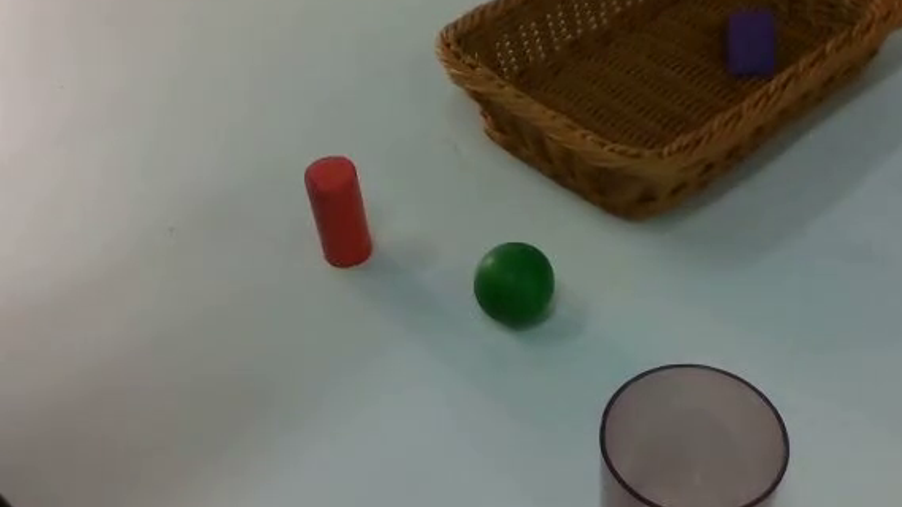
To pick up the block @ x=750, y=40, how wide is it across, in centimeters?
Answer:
Around 3.5 centimeters across.
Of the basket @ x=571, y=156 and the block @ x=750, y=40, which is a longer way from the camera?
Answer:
The block, it's more distant.
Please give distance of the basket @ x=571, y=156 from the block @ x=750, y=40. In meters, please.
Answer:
Roughly 0.185 meters.
